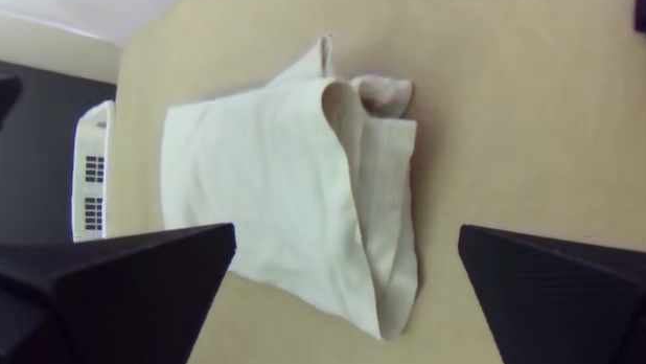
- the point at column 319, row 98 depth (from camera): 213 mm
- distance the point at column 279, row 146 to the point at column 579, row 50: 214 mm
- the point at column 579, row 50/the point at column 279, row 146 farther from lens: the point at column 279, row 146
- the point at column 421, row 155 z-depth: 242 mm
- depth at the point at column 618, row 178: 158 mm
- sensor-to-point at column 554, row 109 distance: 183 mm
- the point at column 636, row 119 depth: 148 mm
